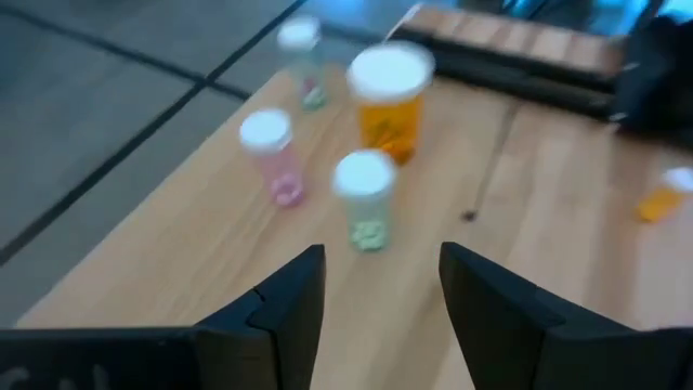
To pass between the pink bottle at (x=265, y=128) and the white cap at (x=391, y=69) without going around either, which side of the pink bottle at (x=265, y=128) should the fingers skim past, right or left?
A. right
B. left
A. right

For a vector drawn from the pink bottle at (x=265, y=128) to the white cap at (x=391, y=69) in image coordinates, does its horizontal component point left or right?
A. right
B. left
A. right

